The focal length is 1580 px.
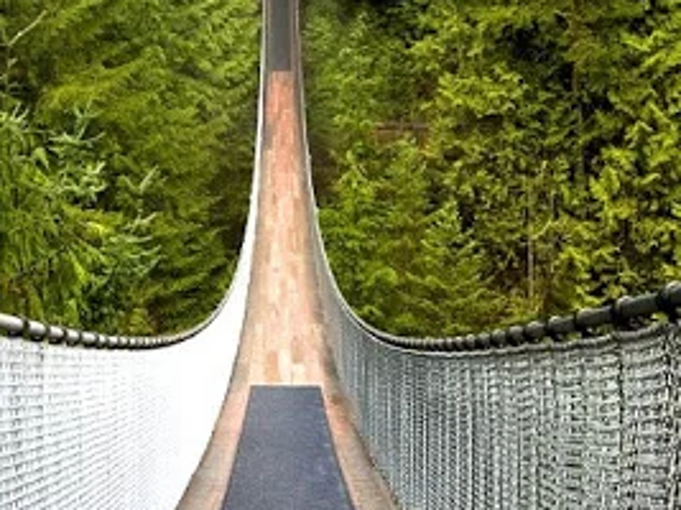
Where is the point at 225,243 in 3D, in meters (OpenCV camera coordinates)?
(-2.85, -0.29, 39.19)

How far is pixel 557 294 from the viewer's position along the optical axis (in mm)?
24546

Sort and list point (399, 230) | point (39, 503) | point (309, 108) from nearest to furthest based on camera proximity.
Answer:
point (39, 503) → point (399, 230) → point (309, 108)

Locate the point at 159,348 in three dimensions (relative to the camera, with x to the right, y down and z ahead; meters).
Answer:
(-1.14, 0.59, 9.96)

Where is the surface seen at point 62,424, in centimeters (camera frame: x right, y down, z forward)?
(-104, 63, 590)

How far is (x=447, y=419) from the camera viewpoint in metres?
8.68

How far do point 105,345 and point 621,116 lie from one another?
20.0 m

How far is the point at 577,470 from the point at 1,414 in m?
1.82

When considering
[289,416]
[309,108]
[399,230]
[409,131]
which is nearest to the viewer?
[289,416]

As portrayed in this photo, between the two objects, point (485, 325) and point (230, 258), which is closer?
point (485, 325)

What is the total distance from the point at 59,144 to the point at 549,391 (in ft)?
34.8

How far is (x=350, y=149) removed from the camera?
3743cm

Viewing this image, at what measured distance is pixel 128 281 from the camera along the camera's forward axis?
17.4 meters

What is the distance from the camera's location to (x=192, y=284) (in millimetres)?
31660

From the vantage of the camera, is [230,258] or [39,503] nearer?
[39,503]

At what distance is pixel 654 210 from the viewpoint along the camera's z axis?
25.2 m

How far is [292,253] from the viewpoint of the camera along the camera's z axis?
118ft

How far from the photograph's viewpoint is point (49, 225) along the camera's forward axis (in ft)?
38.0

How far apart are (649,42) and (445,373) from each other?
59.3 feet

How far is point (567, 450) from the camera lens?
207 inches

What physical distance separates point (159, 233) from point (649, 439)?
21934mm

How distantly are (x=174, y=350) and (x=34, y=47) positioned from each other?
881cm

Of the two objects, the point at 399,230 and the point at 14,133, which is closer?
the point at 14,133
